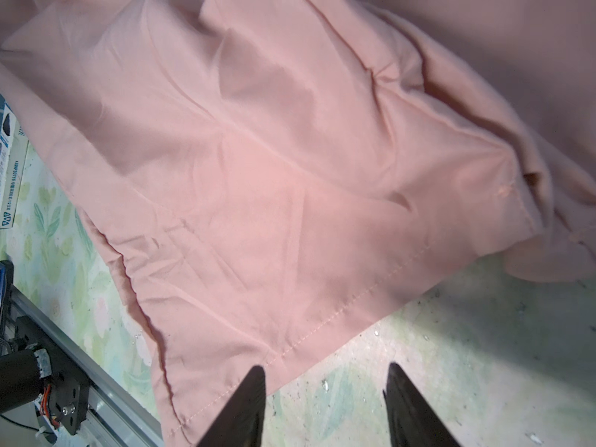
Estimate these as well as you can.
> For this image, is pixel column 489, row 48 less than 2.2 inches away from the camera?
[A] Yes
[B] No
[B]
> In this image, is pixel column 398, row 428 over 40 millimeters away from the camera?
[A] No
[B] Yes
[B]
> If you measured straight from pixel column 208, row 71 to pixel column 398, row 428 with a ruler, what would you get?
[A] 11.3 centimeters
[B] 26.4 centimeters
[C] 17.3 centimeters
[C]
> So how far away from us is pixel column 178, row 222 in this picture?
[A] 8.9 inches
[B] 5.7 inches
[A]
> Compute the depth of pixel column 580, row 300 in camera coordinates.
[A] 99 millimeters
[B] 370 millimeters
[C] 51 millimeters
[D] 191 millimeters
[A]
